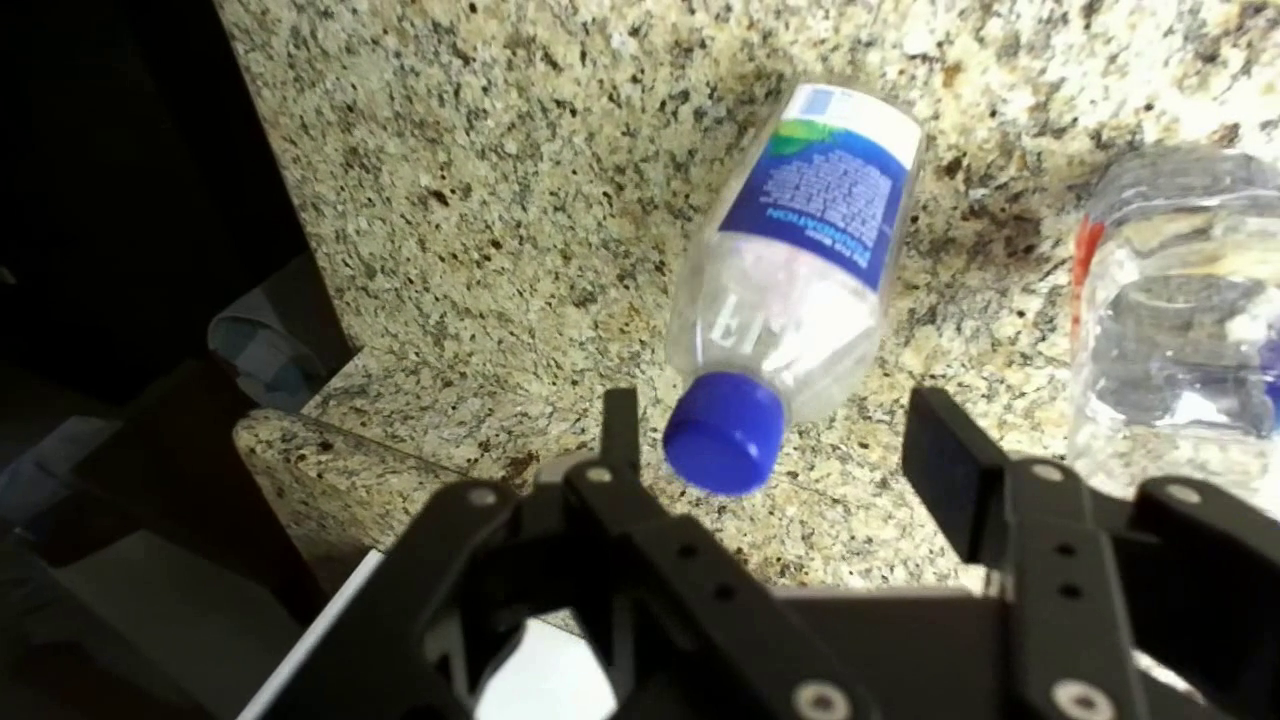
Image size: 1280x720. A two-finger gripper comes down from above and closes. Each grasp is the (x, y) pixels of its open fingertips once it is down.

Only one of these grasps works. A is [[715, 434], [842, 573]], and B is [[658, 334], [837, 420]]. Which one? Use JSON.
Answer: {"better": "B", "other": "finger_hits_object"}

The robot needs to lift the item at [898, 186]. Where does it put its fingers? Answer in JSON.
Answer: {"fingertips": [[614, 343], [884, 397]]}

